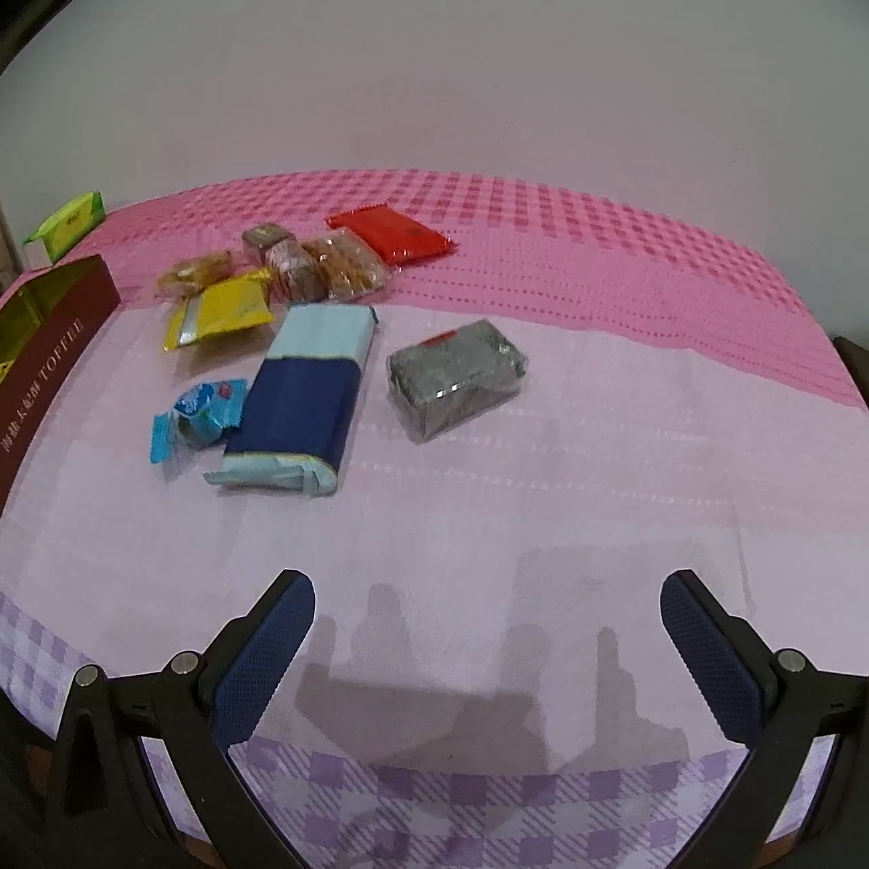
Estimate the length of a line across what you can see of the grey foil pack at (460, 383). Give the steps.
Physical span ≈ 4.2 cm
Edges: (437, 336), (476, 414)
Apparent span = √((476 - 437)² + (414 - 336)²) = 87 px
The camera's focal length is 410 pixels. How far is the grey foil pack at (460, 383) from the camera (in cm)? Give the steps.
Distance from the camera = focal length × physical span / apparent span = 410 × 4.2 / 87 = 19.8 cm
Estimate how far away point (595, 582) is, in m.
0.16
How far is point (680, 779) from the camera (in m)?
0.11
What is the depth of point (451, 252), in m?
0.29
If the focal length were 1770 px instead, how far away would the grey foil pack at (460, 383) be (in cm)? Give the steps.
Distance from the camera = focal length × physical span / apparent span = 1770 × 4.2 / 87 = 85.4 cm
